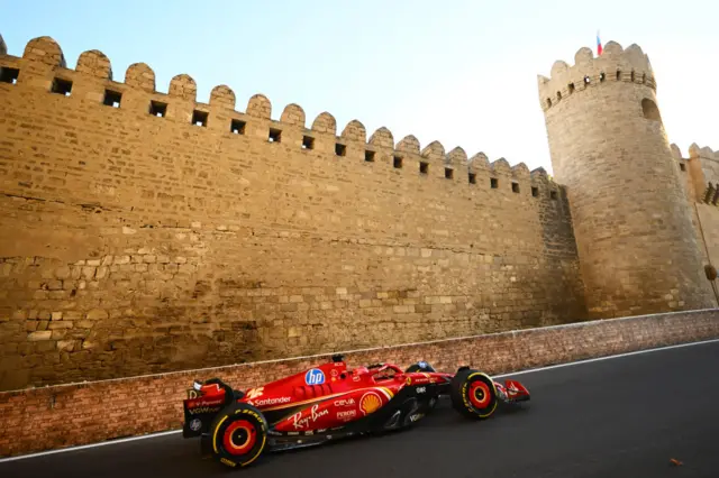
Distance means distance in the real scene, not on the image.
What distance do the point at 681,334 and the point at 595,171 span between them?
5764 mm

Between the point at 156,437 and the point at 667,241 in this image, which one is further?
the point at 667,241

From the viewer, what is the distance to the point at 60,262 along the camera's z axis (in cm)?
639

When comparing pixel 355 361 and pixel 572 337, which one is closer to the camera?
pixel 355 361

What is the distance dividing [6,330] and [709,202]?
23691 millimetres

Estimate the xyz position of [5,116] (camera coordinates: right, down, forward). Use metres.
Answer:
(-6.43, -2.23, 6.62)

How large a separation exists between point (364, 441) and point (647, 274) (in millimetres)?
11474

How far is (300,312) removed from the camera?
8.02m

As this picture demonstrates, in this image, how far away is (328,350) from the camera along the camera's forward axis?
805 cm

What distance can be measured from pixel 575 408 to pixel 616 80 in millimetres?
13110

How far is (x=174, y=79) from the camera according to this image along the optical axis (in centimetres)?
827

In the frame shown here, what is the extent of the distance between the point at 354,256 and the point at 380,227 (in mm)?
1145

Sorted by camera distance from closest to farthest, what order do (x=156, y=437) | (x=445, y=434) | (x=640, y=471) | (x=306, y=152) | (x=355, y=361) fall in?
1. (x=640, y=471)
2. (x=445, y=434)
3. (x=156, y=437)
4. (x=355, y=361)
5. (x=306, y=152)

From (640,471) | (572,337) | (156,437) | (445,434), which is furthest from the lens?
(572,337)

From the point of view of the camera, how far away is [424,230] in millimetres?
10125

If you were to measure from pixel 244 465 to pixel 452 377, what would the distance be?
2.45 metres

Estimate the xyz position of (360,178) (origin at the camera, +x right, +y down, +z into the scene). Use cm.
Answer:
(1, -160, 973)

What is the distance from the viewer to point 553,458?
2.86 metres

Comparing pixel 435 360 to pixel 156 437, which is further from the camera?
pixel 435 360

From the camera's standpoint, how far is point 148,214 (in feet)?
23.8

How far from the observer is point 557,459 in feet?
9.29

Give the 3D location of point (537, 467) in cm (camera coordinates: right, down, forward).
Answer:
(132, 170, 271)

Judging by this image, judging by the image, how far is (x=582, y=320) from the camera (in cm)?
1164
